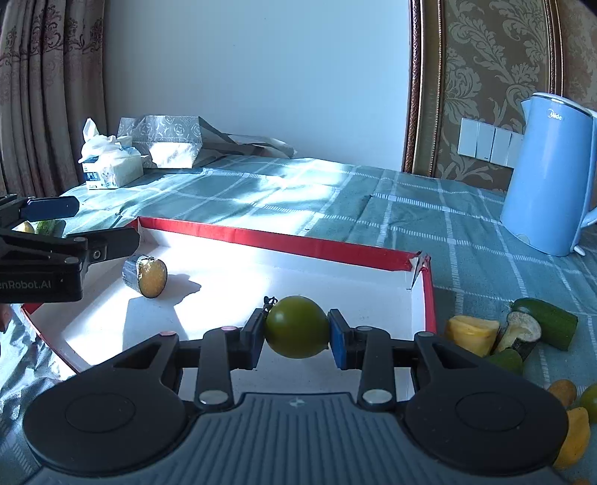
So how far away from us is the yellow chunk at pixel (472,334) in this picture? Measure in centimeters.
about 16.2 centimeters

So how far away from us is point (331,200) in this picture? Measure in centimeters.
about 42.0 centimeters

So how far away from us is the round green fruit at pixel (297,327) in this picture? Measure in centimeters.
about 11.8 centimeters

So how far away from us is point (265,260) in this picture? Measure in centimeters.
about 26.8 centimeters

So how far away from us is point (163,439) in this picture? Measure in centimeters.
about 4.0 centimeters

